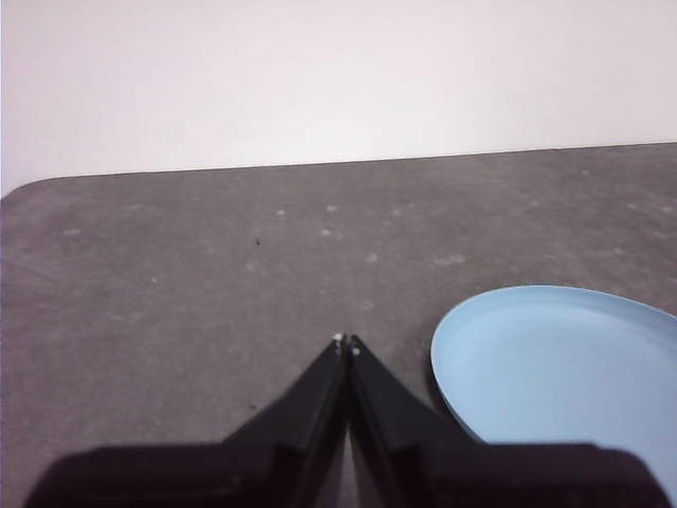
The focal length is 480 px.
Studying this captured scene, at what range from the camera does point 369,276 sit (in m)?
0.464

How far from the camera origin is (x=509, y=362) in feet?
1.127

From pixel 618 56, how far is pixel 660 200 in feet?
1.013

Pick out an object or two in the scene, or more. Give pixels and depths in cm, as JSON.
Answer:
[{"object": "plate", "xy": [561, 370], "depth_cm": 33.6}]

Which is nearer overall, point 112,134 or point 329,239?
point 329,239

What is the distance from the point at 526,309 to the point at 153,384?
286 millimetres

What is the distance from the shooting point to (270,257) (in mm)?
498

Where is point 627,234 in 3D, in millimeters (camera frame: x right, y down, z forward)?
(317, -23, 546)

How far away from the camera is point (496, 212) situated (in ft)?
1.984

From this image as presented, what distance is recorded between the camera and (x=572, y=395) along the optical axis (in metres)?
0.315

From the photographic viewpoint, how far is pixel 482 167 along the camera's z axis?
766 millimetres

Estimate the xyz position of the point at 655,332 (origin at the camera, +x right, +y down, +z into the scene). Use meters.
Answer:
(0.227, 0.058, 0.356)

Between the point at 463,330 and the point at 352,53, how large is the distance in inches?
20.48

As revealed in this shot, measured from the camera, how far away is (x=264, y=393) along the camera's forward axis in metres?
0.323

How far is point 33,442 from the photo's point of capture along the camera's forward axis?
0.288 meters

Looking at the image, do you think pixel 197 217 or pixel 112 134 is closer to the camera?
pixel 197 217

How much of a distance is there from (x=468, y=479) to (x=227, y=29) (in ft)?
2.428

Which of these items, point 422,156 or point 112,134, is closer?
point 112,134
